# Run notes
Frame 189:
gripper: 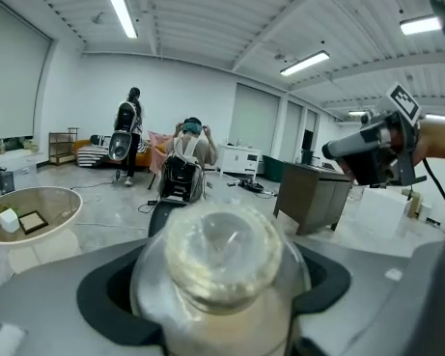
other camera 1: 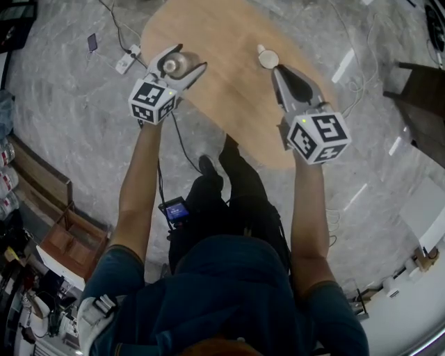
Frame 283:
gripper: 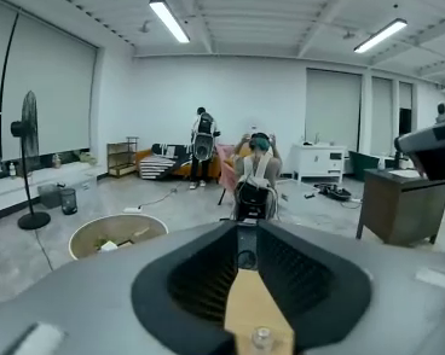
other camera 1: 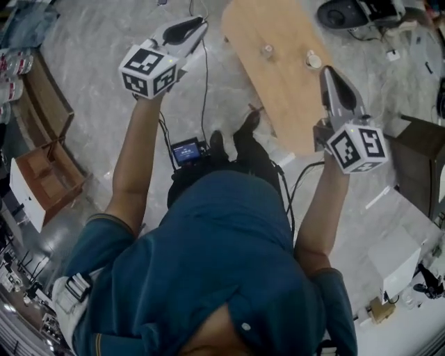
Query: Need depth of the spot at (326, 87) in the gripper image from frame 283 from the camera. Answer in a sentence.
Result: The distance between the camera and the spot at (326, 87) in the gripper image from frame 283 comes out to 3.53 meters.
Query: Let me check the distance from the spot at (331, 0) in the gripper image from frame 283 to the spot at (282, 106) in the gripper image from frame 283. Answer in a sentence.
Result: From the spot at (331, 0) in the gripper image from frame 283 to the spot at (282, 106) in the gripper image from frame 283 it is 2.44 meters.
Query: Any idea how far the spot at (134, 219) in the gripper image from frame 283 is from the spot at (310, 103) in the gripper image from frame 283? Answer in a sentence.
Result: The estimated distance from the spot at (310, 103) in the gripper image from frame 283 to the spot at (134, 219) in the gripper image from frame 283 is 4.08 meters.
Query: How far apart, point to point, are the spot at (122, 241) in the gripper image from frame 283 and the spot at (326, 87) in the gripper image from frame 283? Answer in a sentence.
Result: The distance from the spot at (122, 241) in the gripper image from frame 283 to the spot at (326, 87) in the gripper image from frame 283 is 4.67 meters.
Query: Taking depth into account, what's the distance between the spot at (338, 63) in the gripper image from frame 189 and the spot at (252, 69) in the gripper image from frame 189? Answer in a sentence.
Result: A string stretched from the spot at (338, 63) in the gripper image from frame 189 to the spot at (252, 69) in the gripper image from frame 189 would measure 2.15 meters.
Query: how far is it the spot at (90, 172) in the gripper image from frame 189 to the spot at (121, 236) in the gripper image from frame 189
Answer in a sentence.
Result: distance from the spot at (90, 172) in the gripper image from frame 189 to the spot at (121, 236) in the gripper image from frame 189 is roughly 2.02 meters
